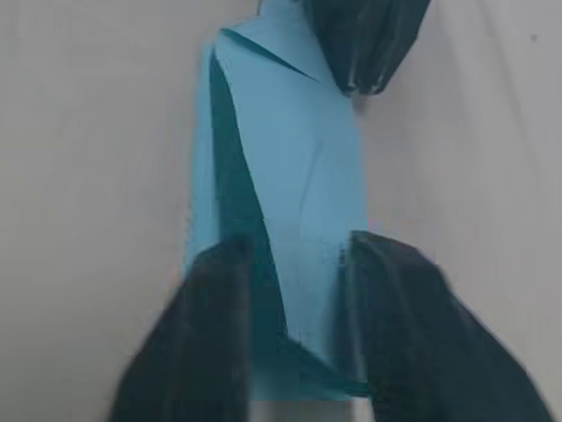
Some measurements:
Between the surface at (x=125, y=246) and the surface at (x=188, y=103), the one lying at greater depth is the surface at (x=188, y=103).
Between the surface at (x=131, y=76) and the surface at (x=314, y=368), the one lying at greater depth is the surface at (x=131, y=76).
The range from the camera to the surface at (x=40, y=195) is four inches.
